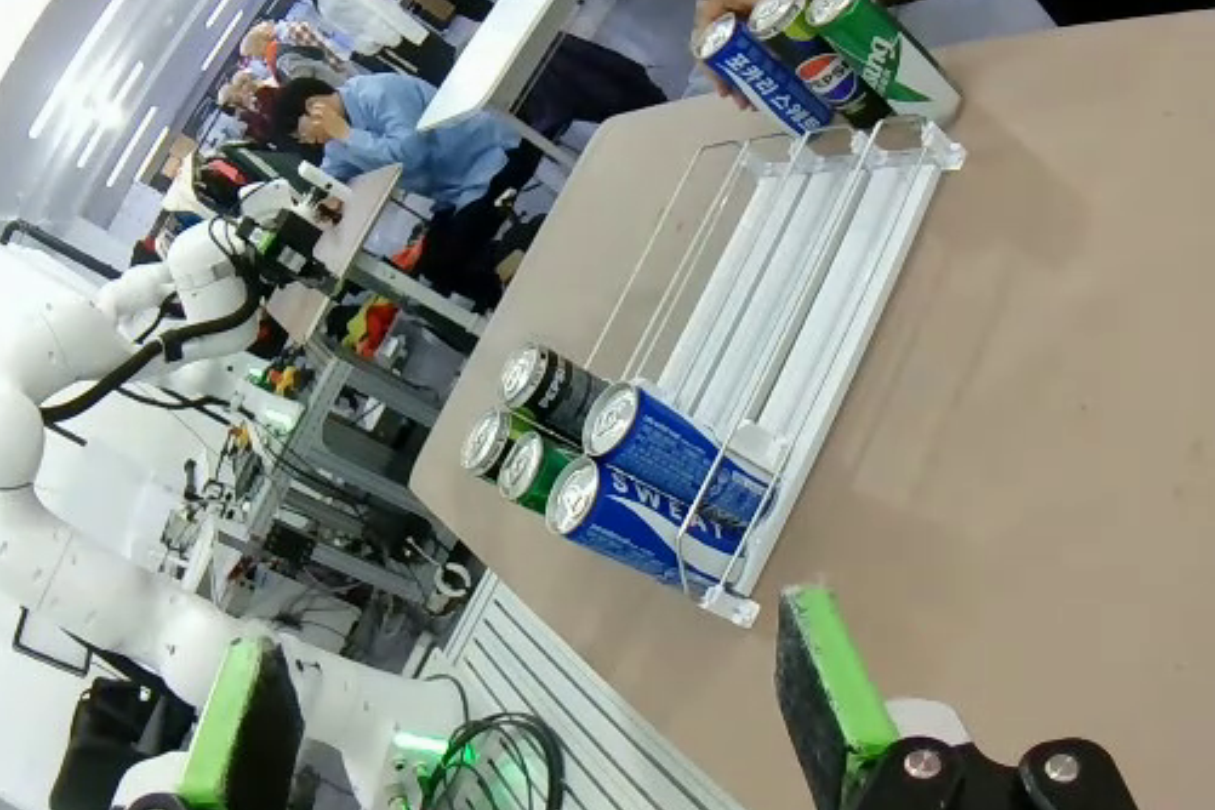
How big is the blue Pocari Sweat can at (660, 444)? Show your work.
Real size ≈ 13.0 cm
Endpoints: (593, 410), (761, 496)
Size in the image = √((761 − 593)² + (496 − 410)²) = 189 px
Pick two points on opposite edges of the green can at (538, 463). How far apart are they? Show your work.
Real size ≈ 4.8 cm
Endpoints: (519, 503), (550, 441)
Size in the image = √((550 − 519)² + (503 − 441)²) = 69 px
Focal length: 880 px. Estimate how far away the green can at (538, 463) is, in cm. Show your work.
Distance = focal length × real size / size in the image = 880 × 4.8 / 69 = 61.2 cm
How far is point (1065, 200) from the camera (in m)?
0.505
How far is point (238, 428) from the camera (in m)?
2.778
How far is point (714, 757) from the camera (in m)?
0.536
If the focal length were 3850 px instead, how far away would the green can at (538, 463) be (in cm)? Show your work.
Distance = focal length × real size / size in the image = 3850 × 4.8 / 69 = 267.8 cm
